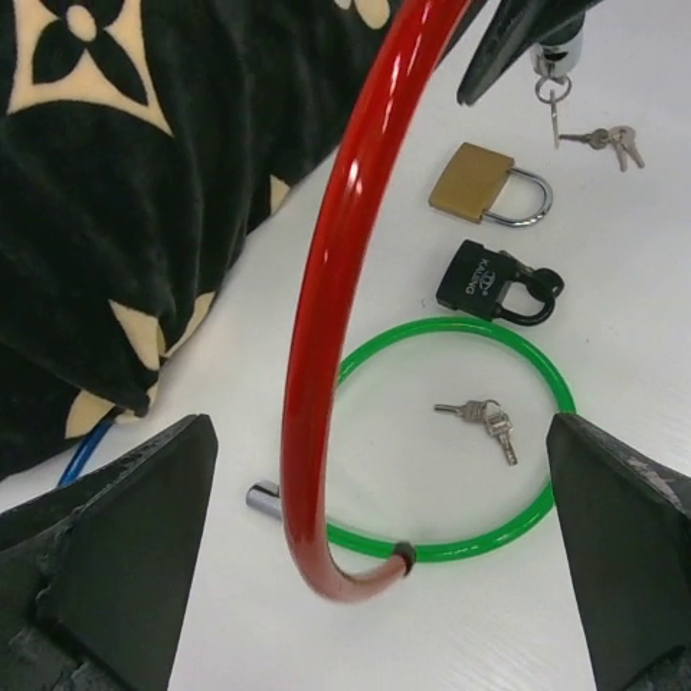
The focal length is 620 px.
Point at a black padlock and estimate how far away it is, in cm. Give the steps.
Location: (484, 272)
Opposite edges: (448, 270), (553, 307)
Size in pixels = sqrt((553 - 448)^2 + (307 - 270)^2) = 111 px
Physical size ≈ 8.8 cm
Distance = focal length * physical size / size in pixels = 620 * 8.8 / 111 = 49.2 cm
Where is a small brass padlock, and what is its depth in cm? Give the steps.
Location: (480, 169)
Opposite edges: (442, 172), (548, 209)
Size in pixels = sqrt((548 - 442)^2 + (209 - 172)^2) = 112 px
Physical size ≈ 9.9 cm
Distance = focal length * physical size / size in pixels = 620 * 9.9 / 112 = 54.8 cm
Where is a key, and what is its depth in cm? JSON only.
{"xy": [495, 421], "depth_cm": 47.3}
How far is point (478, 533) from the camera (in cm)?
45.1
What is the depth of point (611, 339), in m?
0.47
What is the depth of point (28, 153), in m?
0.43
